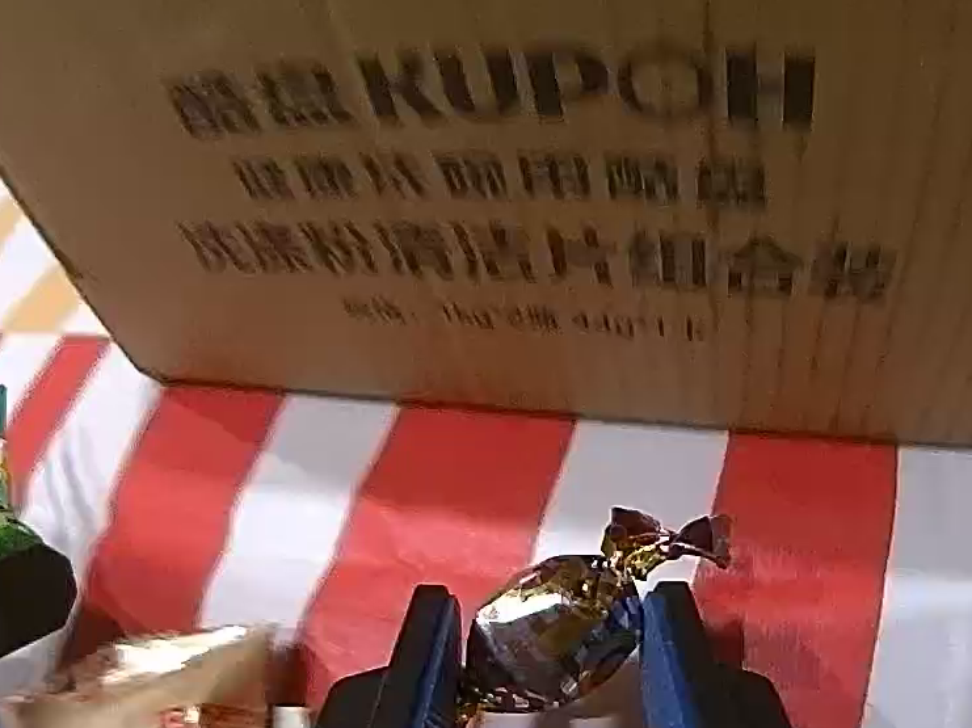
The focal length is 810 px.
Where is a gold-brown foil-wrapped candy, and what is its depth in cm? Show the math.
Pixel: (555, 631)
Edges: (548, 558), (629, 655)
Apparent size = sqrt((629 - 548)^2 + (655 - 558)^2) = 126 px
Real size ≈ 1.9 cm
Distance = focal length * real size / apparent size = 810 * 1.9 / 126 = 12.2 cm
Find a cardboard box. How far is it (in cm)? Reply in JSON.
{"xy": [665, 21], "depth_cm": 9.5}
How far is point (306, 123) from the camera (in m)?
0.122
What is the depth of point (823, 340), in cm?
14.0
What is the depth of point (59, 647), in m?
0.164
